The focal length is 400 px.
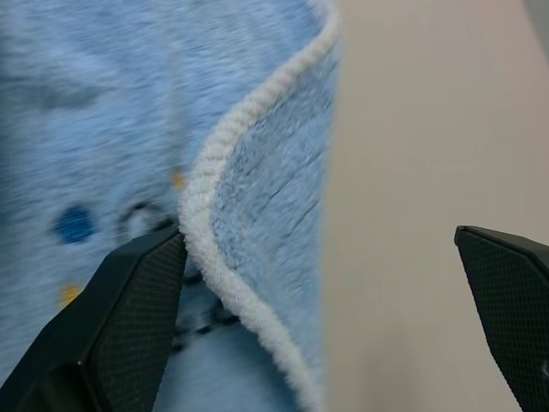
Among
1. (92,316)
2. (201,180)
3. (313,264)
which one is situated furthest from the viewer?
(313,264)

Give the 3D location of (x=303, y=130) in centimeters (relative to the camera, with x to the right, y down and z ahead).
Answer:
(1.0, -2.6, 13.7)

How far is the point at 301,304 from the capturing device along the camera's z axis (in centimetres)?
12.2

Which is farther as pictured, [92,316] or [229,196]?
[229,196]

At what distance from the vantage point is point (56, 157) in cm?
9.7

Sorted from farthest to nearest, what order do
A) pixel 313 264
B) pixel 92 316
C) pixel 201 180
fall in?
1. pixel 313 264
2. pixel 201 180
3. pixel 92 316

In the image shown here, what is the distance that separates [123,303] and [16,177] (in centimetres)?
5.0

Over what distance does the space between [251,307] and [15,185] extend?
64 millimetres

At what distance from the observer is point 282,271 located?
0.12 metres

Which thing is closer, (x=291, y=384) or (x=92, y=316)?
(x=92, y=316)

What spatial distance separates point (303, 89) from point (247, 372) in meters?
0.09

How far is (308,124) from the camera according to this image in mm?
139

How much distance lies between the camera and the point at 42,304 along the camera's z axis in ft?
0.30

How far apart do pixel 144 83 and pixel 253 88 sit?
0.03 meters

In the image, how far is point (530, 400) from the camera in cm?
7.3

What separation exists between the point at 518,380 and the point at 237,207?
0.07 metres

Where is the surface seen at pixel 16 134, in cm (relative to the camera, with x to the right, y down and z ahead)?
(-6.2, -1.7, 9.5)

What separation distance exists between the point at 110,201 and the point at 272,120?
48 millimetres

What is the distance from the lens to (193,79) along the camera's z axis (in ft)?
0.38

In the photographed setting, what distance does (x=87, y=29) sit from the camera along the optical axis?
0.359 ft

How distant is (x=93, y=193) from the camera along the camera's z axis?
0.10m

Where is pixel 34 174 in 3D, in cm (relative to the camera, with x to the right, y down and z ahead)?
(-5.7, -0.8, 9.5)

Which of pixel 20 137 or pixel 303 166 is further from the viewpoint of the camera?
pixel 303 166
